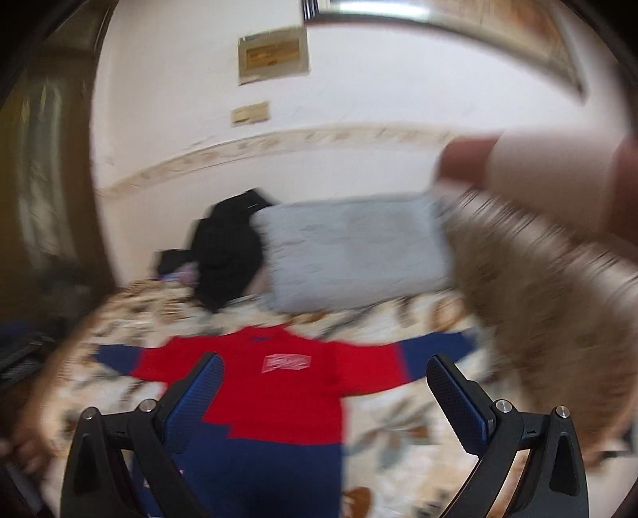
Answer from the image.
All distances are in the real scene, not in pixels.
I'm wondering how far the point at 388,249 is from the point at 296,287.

29.4 cm

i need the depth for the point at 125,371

46.5 cm

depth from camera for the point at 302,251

72.0 cm

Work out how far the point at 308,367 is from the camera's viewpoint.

51.4 cm

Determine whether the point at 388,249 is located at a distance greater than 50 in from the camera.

no

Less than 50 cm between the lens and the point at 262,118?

no

